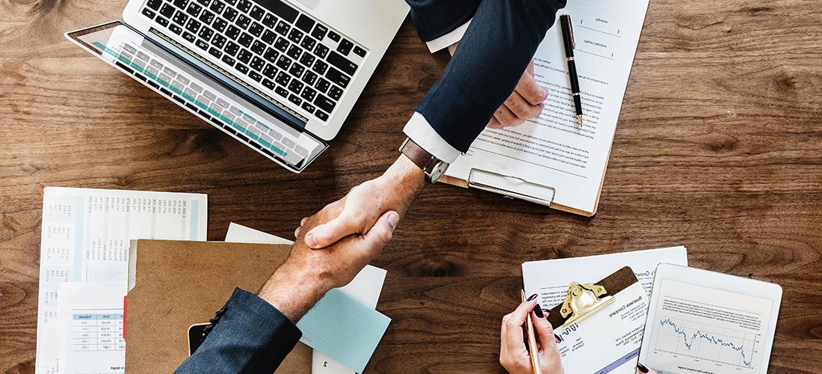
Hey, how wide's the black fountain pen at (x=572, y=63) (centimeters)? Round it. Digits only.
1

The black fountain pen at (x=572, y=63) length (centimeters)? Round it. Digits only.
15

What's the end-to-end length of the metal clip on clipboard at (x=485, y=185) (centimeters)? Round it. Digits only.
12

